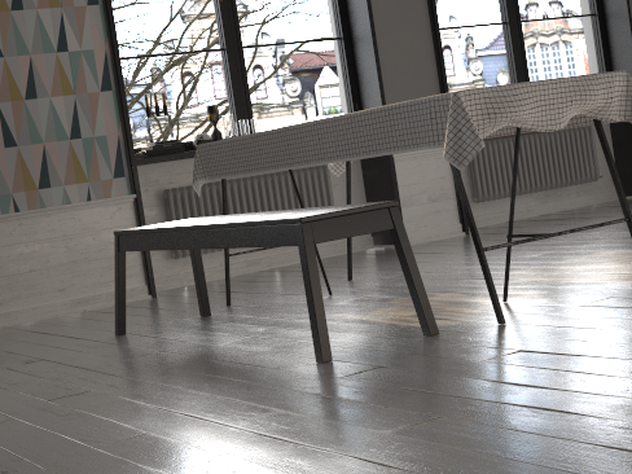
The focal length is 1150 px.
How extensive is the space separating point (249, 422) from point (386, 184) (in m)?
4.65

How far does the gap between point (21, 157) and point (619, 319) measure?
140 inches

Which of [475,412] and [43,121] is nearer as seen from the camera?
[475,412]

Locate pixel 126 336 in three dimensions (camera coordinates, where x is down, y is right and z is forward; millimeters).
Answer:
(429, -821, 4918)

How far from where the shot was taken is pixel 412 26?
7527mm

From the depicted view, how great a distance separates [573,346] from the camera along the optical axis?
332cm

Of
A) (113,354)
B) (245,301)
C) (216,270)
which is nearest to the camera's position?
(113,354)

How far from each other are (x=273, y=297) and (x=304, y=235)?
2.01m

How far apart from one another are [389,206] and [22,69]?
9.91 feet

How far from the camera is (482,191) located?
26.5ft

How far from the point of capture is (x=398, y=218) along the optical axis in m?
3.84

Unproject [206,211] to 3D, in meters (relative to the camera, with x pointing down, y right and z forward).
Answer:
(-0.15, -0.66, 6.92)

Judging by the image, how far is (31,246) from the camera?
6.09m

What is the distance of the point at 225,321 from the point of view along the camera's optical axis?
194 inches

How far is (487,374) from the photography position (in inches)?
122

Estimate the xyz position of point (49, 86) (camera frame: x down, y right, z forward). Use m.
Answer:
(-0.83, -1.46, 6.17)

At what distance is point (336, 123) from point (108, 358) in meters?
1.25

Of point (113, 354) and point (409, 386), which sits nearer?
point (409, 386)

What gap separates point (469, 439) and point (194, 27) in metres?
39.9

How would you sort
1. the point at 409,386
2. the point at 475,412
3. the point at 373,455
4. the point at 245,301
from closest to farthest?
the point at 373,455 → the point at 475,412 → the point at 409,386 → the point at 245,301

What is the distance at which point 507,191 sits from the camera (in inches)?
321

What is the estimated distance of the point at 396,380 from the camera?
10.4 feet

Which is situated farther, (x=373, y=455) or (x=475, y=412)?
(x=475, y=412)
